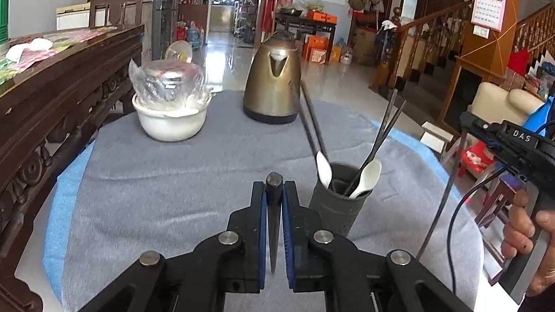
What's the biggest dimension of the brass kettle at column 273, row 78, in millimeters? about 215 mm
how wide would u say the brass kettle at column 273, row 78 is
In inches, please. about 4.7 in
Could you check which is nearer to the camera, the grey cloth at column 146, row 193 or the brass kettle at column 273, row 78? the grey cloth
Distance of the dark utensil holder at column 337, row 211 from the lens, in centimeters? about 28.0 cm
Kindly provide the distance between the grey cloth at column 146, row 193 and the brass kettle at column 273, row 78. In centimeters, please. about 35.5 cm
